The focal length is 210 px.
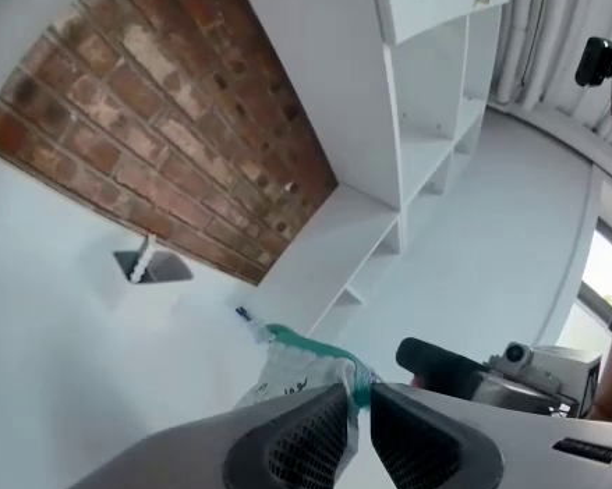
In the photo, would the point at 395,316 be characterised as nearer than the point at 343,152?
No

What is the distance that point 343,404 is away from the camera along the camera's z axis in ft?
0.281

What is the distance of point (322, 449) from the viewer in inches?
2.72

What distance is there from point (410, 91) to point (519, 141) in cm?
115.1

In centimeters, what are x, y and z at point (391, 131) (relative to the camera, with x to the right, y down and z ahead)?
(14.4, -21.1, 34.9)

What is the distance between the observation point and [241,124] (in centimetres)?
48.1

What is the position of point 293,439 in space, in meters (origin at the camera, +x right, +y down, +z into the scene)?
(-0.008, 0.069, 0.058)

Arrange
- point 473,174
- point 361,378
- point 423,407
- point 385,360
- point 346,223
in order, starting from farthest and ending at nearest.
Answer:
point 473,174 → point 385,360 → point 346,223 → point 361,378 → point 423,407

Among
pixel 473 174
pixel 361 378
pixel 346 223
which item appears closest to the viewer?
pixel 361 378

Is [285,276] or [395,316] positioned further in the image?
[395,316]

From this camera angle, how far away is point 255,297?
636mm

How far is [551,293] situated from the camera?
550mm

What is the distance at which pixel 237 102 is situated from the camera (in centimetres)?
44.5

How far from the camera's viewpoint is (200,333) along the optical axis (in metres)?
0.379

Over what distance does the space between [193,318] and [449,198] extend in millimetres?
1189

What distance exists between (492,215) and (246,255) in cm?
114.9

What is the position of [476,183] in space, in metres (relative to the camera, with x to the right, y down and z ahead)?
(0.906, -0.382, 0.929)

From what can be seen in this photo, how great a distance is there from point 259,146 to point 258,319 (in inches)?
18.47

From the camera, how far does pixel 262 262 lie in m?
0.758

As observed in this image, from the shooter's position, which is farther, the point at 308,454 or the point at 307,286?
the point at 307,286

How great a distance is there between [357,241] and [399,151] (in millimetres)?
260

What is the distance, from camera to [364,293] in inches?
29.96
